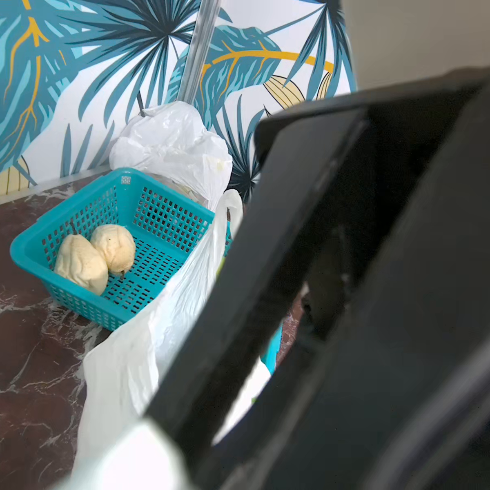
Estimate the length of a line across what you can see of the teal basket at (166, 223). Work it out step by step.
Real size ≈ 24.6 cm
Edges: (57, 301), (157, 181)
Apparent size = sqrt((157 - 57)^2 + (301 - 181)^2) = 156 px
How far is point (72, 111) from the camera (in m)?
0.535
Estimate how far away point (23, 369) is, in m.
0.334
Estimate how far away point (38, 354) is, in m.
0.351
